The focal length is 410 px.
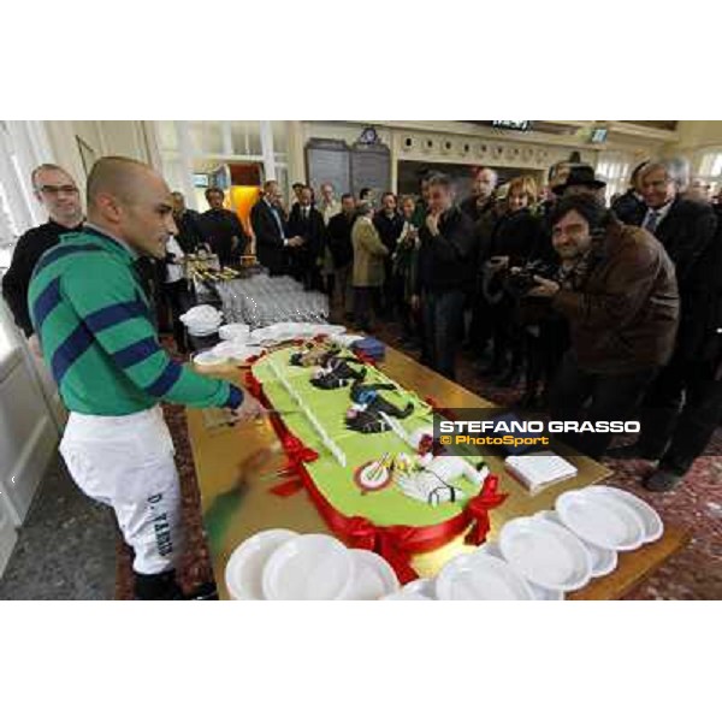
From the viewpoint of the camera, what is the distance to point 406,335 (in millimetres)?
4254

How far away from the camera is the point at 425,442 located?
115 cm

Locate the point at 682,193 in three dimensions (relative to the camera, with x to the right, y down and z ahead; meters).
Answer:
(1.62, -0.84, 2.05)

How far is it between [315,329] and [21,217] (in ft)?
6.42

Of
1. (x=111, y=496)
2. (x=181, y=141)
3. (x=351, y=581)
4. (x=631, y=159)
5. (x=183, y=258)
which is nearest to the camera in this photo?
(x=351, y=581)

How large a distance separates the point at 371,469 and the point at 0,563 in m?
1.62

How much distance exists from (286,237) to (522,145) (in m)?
6.77

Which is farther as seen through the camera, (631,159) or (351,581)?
(631,159)

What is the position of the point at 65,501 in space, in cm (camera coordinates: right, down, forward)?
(-143, 68, 197)

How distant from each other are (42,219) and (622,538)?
3417 millimetres

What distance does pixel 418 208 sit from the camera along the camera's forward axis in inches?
143

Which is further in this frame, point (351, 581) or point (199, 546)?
point (199, 546)

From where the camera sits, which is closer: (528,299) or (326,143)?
(528,299)

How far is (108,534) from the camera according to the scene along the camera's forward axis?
179 cm

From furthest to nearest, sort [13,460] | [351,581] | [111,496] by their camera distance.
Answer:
[13,460], [111,496], [351,581]

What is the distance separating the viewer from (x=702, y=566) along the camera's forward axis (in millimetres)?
1607

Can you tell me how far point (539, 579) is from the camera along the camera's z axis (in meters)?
0.80

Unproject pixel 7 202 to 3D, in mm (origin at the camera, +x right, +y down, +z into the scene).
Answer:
(-2044, -916, 2361)

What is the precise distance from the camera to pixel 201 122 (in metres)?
6.02

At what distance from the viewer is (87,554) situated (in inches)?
66.7

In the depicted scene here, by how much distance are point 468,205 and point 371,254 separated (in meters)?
1.09

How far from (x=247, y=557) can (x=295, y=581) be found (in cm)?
12

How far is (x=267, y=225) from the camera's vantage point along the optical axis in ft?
13.7
